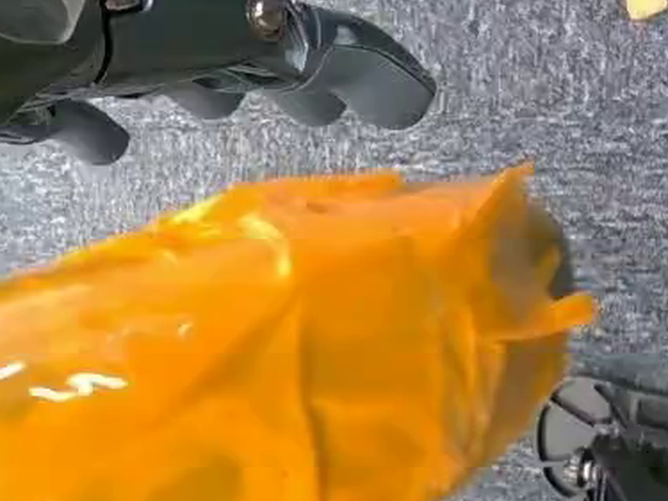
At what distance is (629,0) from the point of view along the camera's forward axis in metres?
0.529

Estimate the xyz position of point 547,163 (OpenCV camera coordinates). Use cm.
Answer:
(14.6, -6.0, 56.5)

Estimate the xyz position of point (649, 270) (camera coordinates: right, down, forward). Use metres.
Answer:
(0.202, 0.014, 0.530)

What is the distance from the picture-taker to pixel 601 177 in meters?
0.544

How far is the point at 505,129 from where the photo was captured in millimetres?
581

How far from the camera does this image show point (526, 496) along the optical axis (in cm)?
58.4

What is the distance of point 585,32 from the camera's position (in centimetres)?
54.6

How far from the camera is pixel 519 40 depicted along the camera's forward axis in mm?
572

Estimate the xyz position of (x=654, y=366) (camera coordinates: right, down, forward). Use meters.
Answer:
(0.207, 0.077, 0.531)

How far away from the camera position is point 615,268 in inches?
21.31

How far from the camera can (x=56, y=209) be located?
911 millimetres

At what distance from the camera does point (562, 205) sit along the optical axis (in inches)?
22.03

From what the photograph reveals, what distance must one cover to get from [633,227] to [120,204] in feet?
1.732
